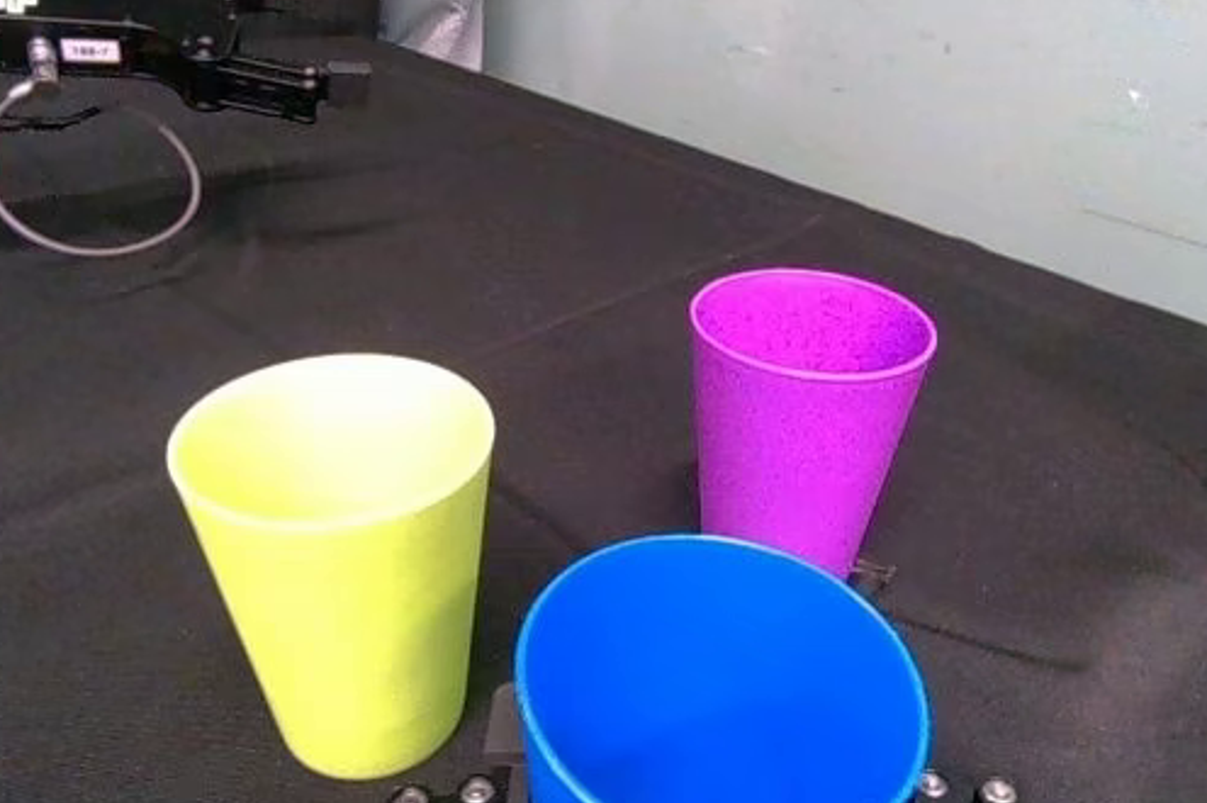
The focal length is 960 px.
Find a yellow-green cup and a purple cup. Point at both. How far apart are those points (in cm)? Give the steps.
Yellow-green cup: pixel (329, 475), depth ≈ 22.3 cm
Purple cup: pixel (811, 480), depth ≈ 24.2 cm
Gap across the image ≈ 11.5 cm
Depth gap = 24.2 - 22.3 = 1.9 cm
Distance = sqrt(gap across the image^2 + depth gap^2) = sqrt(11.5^2 + 1.9^2) = 11.7 cm
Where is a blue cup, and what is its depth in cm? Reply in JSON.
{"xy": [726, 711], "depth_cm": 17.8}
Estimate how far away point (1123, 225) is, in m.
0.710
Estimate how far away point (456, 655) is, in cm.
21.2
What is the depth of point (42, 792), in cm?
21.1
